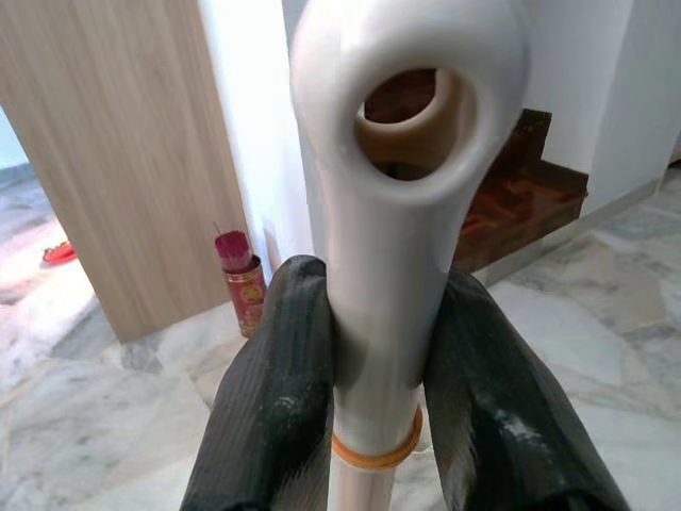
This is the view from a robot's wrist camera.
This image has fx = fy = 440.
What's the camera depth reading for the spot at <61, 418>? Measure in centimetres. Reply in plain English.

Roughly 99.1 cm from the viewpoint.

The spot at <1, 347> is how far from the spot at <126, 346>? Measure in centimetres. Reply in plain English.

My estimate is 37.1 cm.

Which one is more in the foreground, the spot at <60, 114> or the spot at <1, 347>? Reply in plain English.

I'd say the spot at <60, 114>.

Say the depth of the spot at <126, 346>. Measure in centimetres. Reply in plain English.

Close to 117.9 cm.

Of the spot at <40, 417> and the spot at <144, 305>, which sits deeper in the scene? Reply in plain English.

The spot at <144, 305> is the more distant one.

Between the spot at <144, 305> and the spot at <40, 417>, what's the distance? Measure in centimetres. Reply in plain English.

33.4 cm

